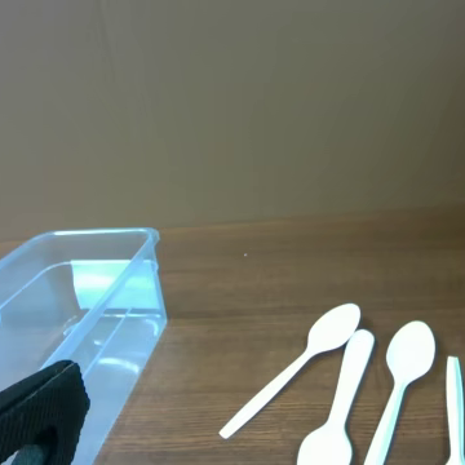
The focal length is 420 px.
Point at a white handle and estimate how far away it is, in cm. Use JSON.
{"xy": [257, 402], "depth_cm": 32.4}
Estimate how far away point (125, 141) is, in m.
0.582
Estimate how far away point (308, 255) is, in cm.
52.8
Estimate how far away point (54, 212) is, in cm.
62.9
